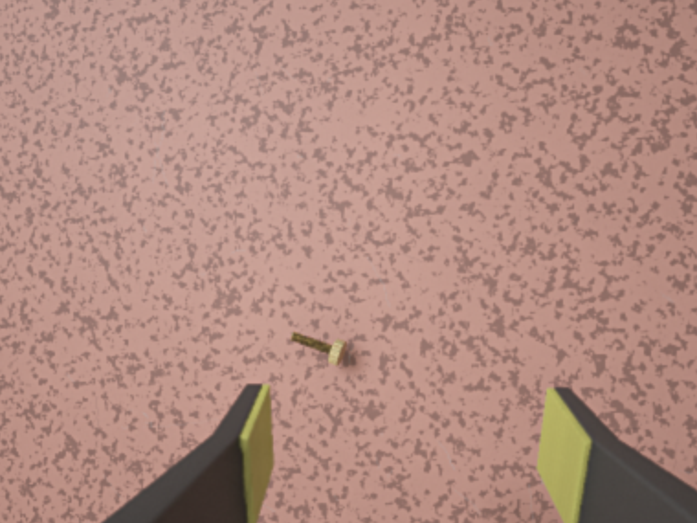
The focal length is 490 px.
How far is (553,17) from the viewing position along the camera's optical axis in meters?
0.226

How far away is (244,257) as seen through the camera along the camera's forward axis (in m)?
0.247

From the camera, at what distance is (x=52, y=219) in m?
0.275

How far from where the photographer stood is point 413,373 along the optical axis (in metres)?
0.223

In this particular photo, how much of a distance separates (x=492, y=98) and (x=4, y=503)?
323 millimetres

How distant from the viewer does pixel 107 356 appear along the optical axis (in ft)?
0.849

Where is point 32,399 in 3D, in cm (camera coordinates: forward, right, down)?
(26.6, -16.7, 7.3)

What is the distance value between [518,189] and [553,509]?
0.140 metres

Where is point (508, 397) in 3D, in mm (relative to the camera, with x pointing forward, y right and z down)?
(212, 71, 60)

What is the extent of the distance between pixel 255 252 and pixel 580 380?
161 mm

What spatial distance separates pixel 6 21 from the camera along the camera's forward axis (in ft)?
0.966

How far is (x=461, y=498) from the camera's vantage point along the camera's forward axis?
0.212 m

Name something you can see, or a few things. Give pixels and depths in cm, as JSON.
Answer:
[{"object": "bolt", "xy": [321, 347], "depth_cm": 22.6}]

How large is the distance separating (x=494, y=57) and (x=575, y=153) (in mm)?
58

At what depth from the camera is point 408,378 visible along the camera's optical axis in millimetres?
223
